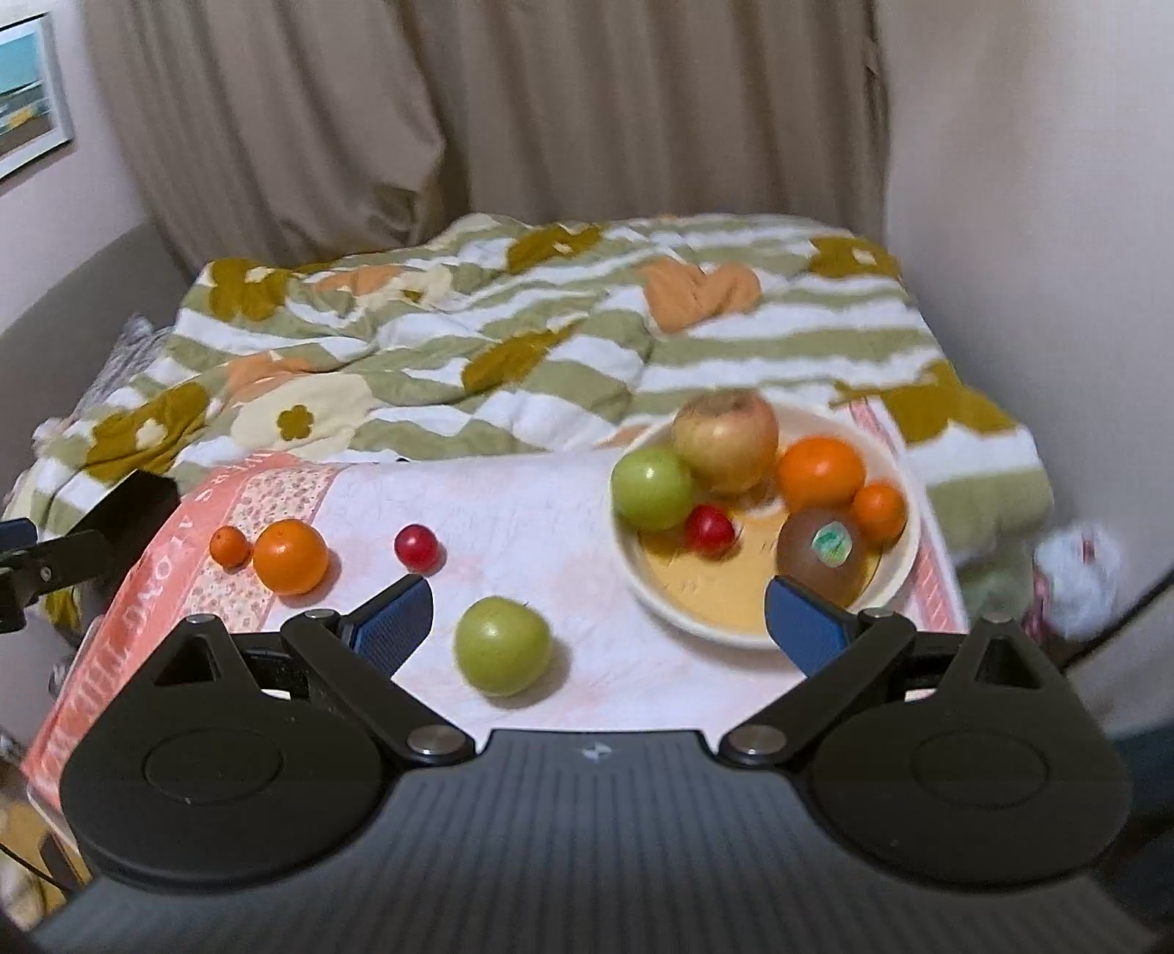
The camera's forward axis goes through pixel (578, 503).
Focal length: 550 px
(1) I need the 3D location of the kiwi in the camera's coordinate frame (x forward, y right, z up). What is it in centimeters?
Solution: [27.8, 12.3, -5.4]
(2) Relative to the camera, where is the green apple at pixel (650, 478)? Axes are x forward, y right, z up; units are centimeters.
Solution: [32.0, 3.2, -1.6]
